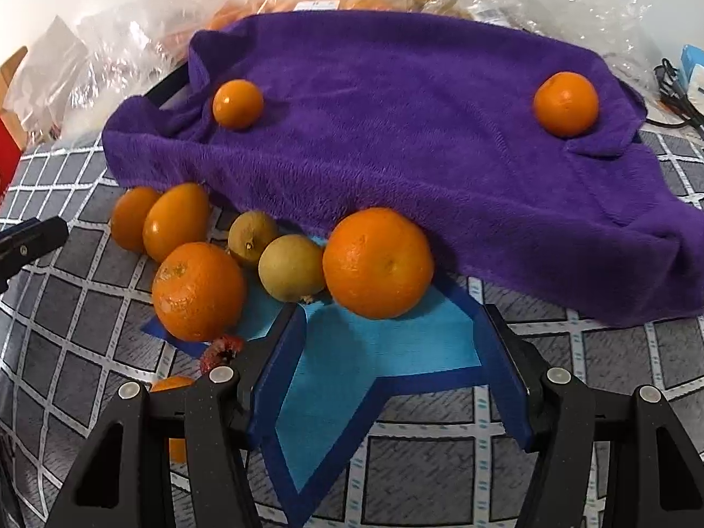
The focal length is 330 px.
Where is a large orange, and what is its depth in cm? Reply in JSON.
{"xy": [378, 265], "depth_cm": 10.6}
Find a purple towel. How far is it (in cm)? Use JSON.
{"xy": [408, 114], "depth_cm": 19.9}
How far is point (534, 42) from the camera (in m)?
0.23
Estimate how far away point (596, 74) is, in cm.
20.2
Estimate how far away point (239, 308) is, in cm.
11.5
